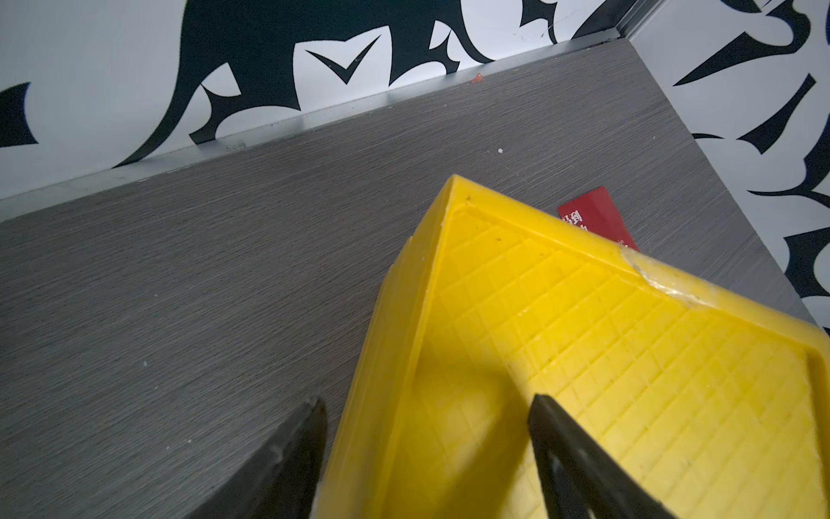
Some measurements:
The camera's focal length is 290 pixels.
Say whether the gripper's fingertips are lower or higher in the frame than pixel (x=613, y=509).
higher

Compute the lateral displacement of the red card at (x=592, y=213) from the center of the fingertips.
24.5 centimeters right

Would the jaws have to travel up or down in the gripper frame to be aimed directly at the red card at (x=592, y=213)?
down

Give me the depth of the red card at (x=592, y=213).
41.9 centimeters

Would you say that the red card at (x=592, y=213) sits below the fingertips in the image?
no

